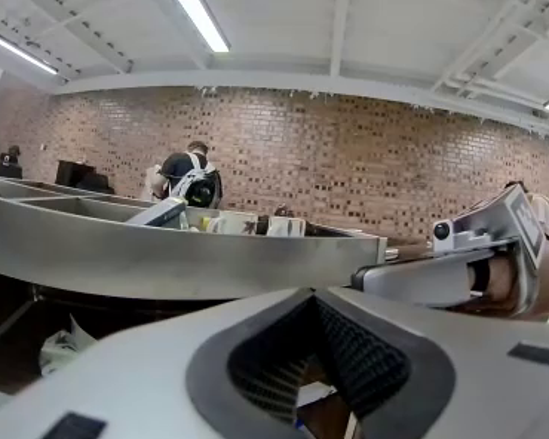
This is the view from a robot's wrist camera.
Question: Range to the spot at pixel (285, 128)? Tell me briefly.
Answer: It's 2.15 metres away.

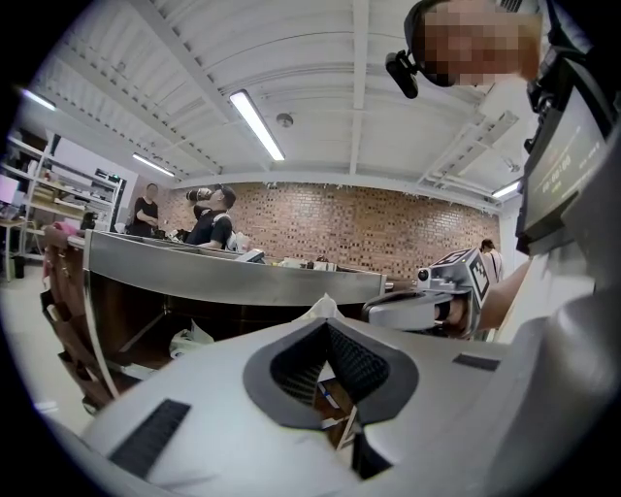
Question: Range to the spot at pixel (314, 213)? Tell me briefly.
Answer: It's 2.30 metres away.

